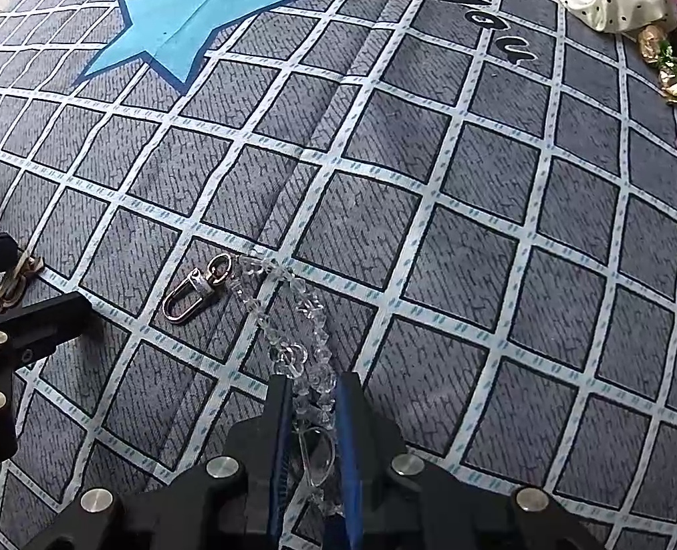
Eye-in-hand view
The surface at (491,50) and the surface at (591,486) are eight inches apart.
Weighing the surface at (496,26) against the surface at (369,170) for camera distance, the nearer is the surface at (369,170).
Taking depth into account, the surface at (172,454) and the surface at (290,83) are six inches apart.
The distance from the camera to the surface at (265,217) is six inches.
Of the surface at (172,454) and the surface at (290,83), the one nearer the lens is the surface at (172,454).
